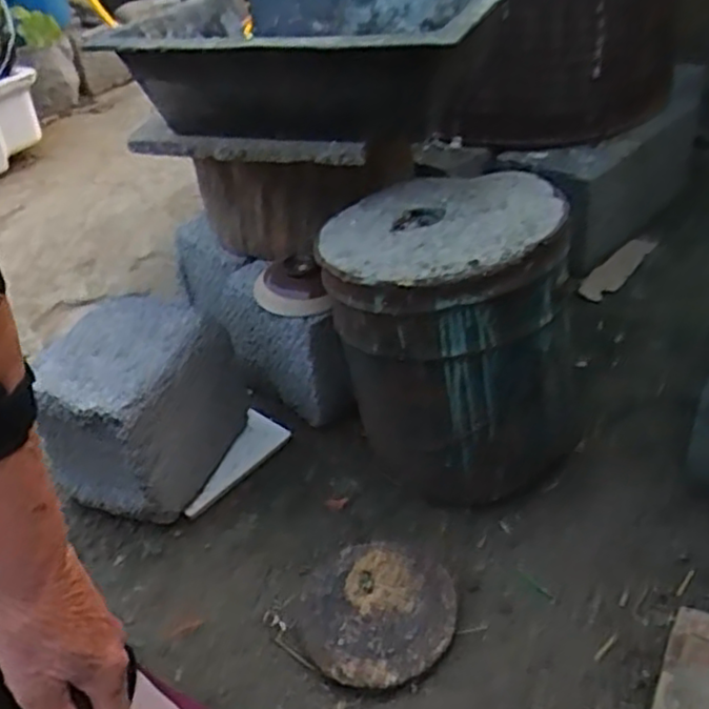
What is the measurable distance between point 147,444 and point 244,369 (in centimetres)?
27.5

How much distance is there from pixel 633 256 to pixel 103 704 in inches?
48.33

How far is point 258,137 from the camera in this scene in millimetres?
856

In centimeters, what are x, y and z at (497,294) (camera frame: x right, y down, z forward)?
(14.4, -6.1, 75.1)

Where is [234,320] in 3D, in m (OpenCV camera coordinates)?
(-0.169, -0.048, 1.041)

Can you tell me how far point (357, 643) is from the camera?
2.560ft

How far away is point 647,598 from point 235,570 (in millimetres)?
468

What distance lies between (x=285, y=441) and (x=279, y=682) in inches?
13.57

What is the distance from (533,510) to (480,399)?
194 mm

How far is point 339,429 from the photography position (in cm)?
102.1

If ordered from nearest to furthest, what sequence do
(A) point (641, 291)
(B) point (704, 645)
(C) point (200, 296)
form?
1. (B) point (704, 645)
2. (C) point (200, 296)
3. (A) point (641, 291)

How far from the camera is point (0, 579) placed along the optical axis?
39.1 cm

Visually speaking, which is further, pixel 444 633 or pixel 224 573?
pixel 224 573

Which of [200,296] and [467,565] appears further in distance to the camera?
[200,296]

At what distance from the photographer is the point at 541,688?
74.5 cm

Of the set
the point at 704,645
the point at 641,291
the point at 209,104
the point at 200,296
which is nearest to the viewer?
the point at 704,645

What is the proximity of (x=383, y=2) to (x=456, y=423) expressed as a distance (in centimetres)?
53.7

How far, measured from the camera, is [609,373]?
1108 mm

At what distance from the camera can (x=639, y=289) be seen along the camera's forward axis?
51.58 inches

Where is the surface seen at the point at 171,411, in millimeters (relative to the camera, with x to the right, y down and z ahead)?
(-212, 67, 865)

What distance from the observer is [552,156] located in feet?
4.48

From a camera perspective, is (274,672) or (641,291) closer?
(274,672)

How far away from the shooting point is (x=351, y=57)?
0.73m
